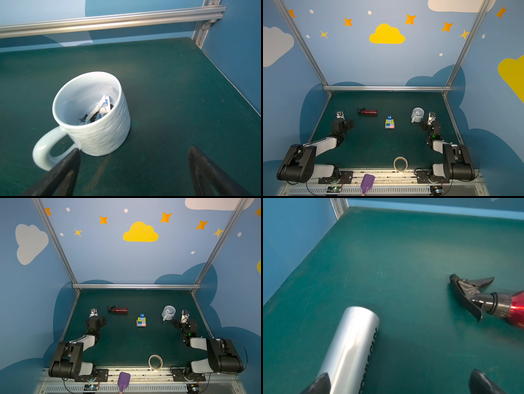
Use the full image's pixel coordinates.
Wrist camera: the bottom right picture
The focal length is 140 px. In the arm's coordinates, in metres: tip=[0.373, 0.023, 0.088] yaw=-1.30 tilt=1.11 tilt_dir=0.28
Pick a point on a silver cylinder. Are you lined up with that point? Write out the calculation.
Silver cylinder: at (349, 354)
Spot straight below the gripper: (399, 391)
Gap right in the picture ≈ -0.048 m
Gap up in the picture ≈ 0.026 m
Picture right, in the arm's axes = (cos(yaw), sin(yaw)) = (cos(-1.30), sin(-1.30)) = (0.267, -0.964)
Picture up, in the arm's axes = (-sin(yaw), cos(yaw)) = (0.964, 0.267)
Move = gap right · picture right + gap up · picture up = -0.048 · (0.267, -0.964) + 0.026 · (0.964, 0.267) = (0.012, 0.053) m
New position = tip + move = (0.373, 0.023) + (0.012, 0.053) = (0.385, 0.076) m
Length of the move = √(0.012² + 0.053²) = 0.054 m
Lined up (within 0.02 m)? 0.054 ≥ 0.02, so no
